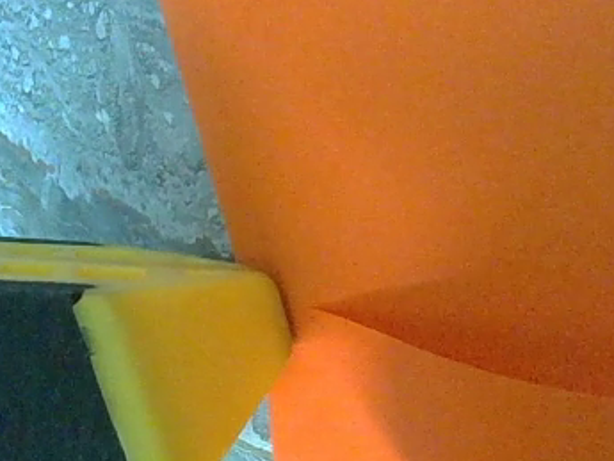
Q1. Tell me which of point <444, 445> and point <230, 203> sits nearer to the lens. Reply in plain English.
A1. Of point <444, 445> and point <230, 203>, the camera is closer to point <444, 445>.

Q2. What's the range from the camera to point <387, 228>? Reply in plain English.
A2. In camera coordinates, point <387, 228> has a depth of 9.8 centimetres.

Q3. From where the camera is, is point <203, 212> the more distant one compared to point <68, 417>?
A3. Yes

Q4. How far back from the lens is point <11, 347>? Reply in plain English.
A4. The depth at point <11, 347> is 8.3 centimetres.

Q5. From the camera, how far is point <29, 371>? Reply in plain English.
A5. The range from the camera to point <29, 371> is 8.4 centimetres.

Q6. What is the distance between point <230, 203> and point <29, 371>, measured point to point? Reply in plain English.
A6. The straight-line distance between point <230, 203> and point <29, 371> is 4.7 centimetres.

